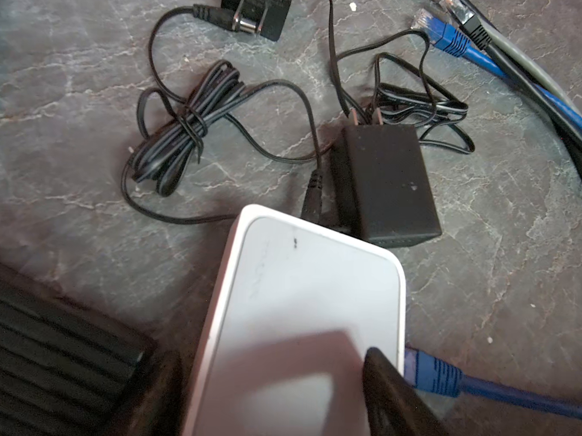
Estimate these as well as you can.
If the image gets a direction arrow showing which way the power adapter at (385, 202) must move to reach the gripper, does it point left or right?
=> Left.
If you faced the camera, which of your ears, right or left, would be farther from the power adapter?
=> Right.
